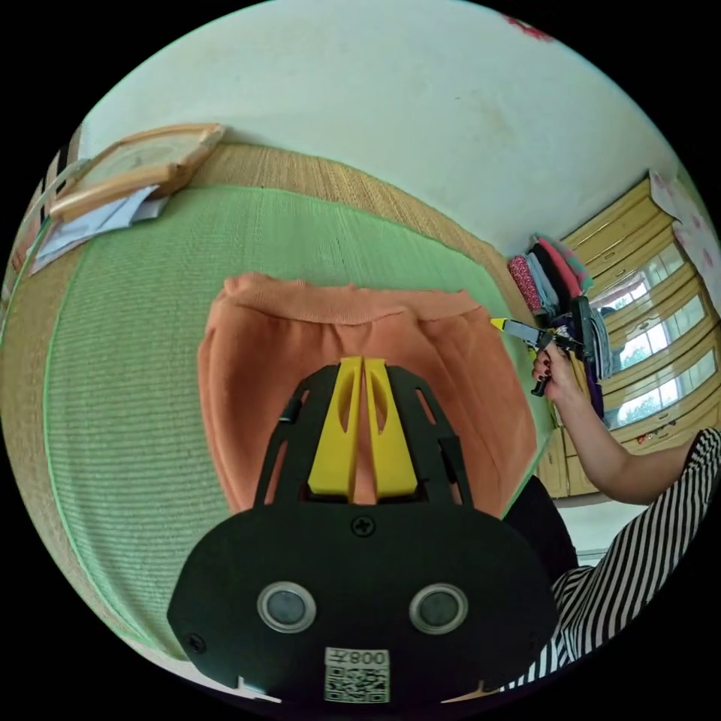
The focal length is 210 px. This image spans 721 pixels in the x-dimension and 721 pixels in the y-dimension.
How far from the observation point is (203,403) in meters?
0.107

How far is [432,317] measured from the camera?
26.3 cm

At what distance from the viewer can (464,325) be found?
0.294m

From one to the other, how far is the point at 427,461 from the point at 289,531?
50 mm

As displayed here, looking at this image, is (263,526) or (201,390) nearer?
(263,526)

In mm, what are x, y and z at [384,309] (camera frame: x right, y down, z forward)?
(22, -60, 211)

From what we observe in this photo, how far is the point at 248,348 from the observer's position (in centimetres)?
12.4

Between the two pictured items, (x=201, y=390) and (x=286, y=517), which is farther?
(x=201, y=390)

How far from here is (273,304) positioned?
14.2cm

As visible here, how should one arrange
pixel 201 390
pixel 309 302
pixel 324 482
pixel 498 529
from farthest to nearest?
pixel 309 302, pixel 201 390, pixel 324 482, pixel 498 529

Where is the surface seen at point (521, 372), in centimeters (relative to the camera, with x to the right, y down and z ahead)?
(38.4, 1.3, 42.8)

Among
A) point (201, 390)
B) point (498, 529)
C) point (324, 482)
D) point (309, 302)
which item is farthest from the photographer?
point (309, 302)

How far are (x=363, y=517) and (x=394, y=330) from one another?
0.581ft

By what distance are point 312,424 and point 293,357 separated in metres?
0.088

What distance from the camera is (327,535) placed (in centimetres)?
4.4

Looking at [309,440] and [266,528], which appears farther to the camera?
[309,440]

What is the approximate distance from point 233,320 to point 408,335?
0.520 ft

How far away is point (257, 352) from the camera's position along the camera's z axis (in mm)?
130

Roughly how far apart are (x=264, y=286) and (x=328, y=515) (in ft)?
0.483

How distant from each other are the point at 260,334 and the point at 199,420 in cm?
8.0

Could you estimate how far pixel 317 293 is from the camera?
0.174 m

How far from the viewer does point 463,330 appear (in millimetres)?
289

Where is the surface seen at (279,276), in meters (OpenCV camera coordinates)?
(-0.088, -0.094, 0.198)
